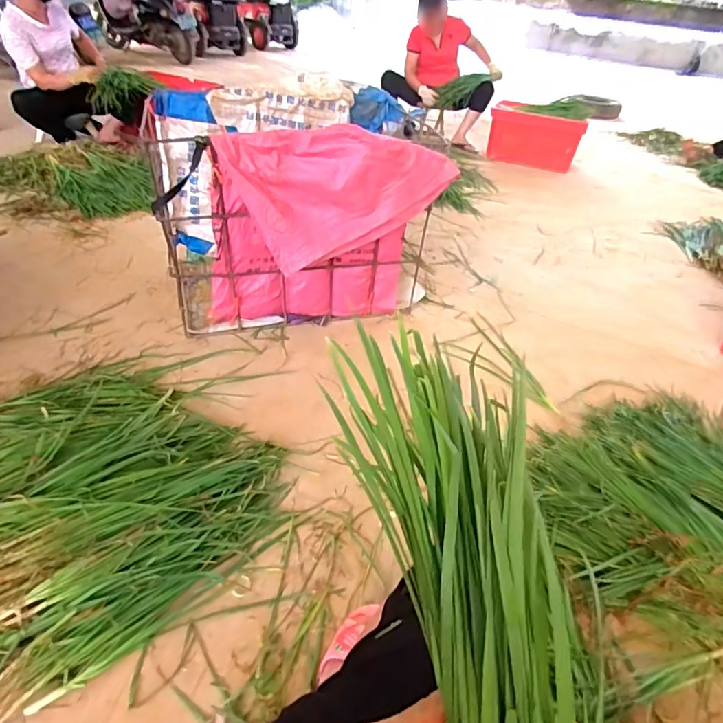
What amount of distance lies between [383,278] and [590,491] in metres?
0.857

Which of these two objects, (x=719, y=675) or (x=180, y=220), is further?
(x=180, y=220)

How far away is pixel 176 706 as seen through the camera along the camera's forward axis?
75.3 cm

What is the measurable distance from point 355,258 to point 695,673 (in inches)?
48.80

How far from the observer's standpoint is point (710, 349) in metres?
1.699

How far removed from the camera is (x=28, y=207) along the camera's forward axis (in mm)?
2015

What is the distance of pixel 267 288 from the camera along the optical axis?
1.457 metres

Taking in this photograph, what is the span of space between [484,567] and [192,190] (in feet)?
5.461

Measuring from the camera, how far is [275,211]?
125.8cm

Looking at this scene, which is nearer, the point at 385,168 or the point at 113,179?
the point at 385,168

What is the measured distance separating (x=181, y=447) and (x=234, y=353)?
0.433m

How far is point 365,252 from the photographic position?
1.495m

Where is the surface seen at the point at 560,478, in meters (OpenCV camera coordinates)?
(0.473, 0.279, 1.141)

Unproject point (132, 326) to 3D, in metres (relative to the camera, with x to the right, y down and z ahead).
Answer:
(-0.709, -0.108, 1.490)

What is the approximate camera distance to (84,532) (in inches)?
33.53

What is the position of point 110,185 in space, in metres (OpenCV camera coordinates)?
(-1.102, -0.775, 2.110)

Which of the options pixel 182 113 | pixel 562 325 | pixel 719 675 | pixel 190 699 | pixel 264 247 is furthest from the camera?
pixel 562 325

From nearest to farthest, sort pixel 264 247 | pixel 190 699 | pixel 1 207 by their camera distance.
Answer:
pixel 190 699
pixel 264 247
pixel 1 207

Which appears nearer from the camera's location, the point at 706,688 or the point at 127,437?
the point at 706,688

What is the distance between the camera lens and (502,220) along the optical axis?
245.8 cm

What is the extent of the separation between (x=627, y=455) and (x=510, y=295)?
92.2 centimetres

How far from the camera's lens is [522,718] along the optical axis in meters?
0.301

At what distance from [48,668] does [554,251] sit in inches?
89.33
